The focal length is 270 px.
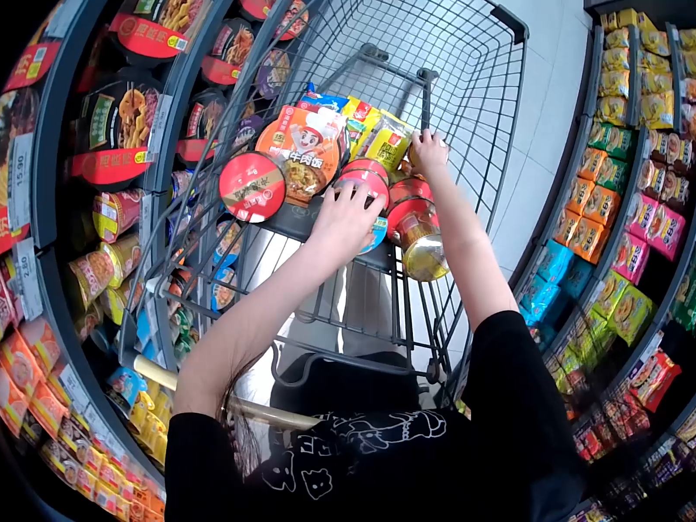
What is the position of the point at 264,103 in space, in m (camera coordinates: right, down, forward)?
(-0.337, -0.603, 0.870)

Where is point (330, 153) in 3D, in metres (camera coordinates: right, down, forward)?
(-0.035, -0.193, 0.457)

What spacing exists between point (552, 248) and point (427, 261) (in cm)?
103.5

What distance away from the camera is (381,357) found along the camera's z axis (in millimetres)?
518

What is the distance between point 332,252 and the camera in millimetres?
298

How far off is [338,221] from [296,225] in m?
0.179

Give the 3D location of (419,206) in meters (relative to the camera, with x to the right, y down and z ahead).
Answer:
(0.137, -0.104, 0.494)

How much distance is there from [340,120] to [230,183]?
0.271 meters

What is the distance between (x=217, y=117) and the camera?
568mm

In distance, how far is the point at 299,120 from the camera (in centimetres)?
42.1

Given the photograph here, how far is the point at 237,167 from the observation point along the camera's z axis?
0.367 m

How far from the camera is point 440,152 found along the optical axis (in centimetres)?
49.1

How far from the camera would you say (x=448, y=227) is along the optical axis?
34.8 cm

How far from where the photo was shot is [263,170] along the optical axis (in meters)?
0.376

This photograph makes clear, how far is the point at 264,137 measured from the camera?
0.435m
